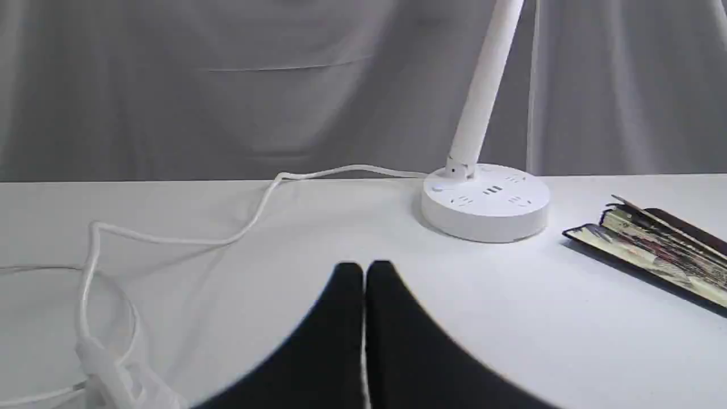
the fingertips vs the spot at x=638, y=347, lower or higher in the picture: Higher
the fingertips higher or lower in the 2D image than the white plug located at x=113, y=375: Higher
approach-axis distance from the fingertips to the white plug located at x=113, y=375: 15.0 centimeters
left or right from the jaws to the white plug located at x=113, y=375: Left
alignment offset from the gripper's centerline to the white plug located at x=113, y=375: 14.8 centimeters to the left / 15.2 centimeters down
